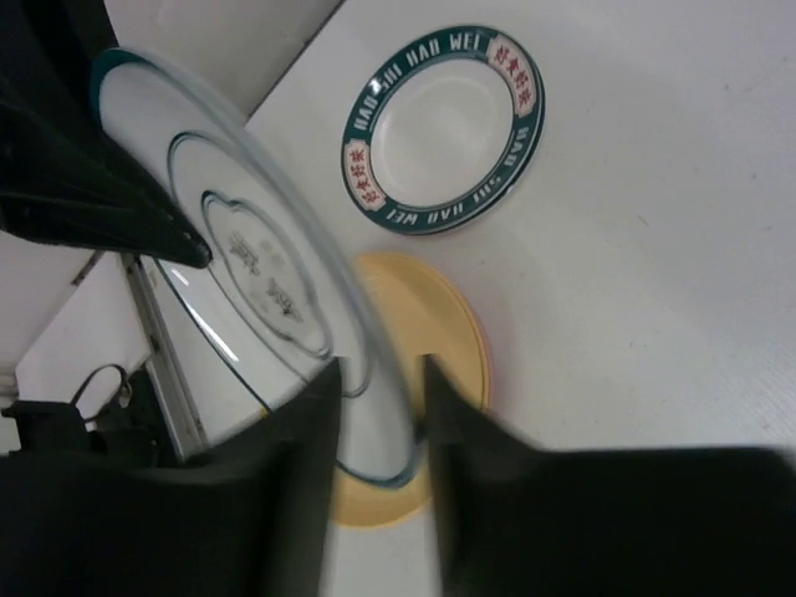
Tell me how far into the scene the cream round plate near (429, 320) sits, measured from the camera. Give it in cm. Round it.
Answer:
36cm
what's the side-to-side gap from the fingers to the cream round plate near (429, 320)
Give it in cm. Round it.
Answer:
3cm right
